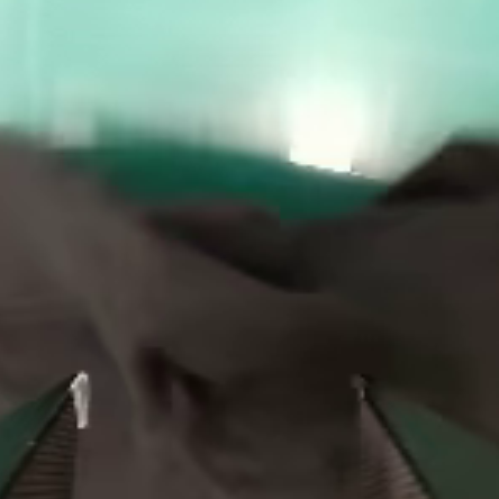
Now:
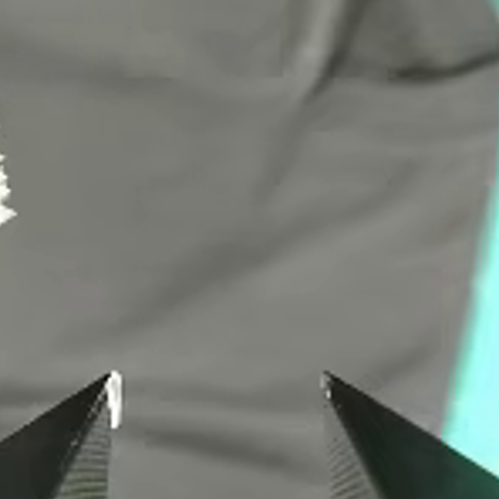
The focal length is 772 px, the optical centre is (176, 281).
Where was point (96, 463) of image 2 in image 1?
on the gripper
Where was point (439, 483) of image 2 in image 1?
on the gripper
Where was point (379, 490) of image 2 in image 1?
on the gripper
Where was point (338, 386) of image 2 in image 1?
on the gripper
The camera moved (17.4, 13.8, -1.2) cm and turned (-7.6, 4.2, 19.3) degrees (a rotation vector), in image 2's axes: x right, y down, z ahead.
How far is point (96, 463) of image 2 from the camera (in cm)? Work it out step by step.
In image 1: it moves with the camera, so can't triangulate
Estimated depth ≈ 14.8 cm
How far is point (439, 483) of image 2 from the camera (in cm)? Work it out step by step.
In image 1: it moves with the camera, so can't triangulate
Estimated depth ≈ 11.1 cm
